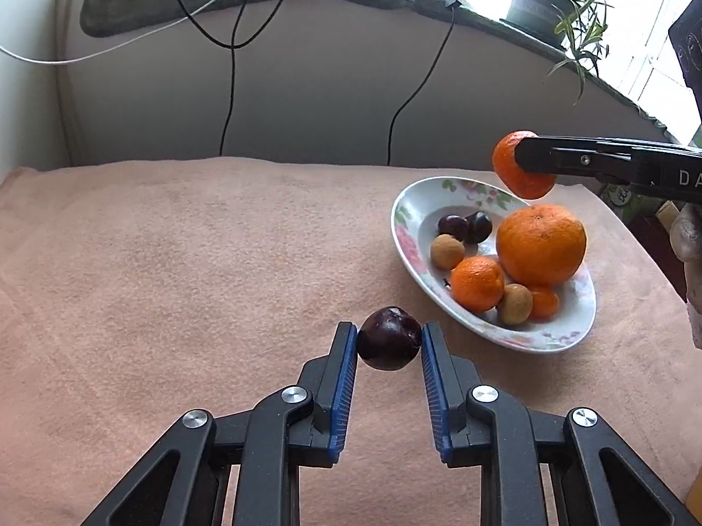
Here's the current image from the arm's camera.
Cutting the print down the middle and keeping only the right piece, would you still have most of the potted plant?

yes

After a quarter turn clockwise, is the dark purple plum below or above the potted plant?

above

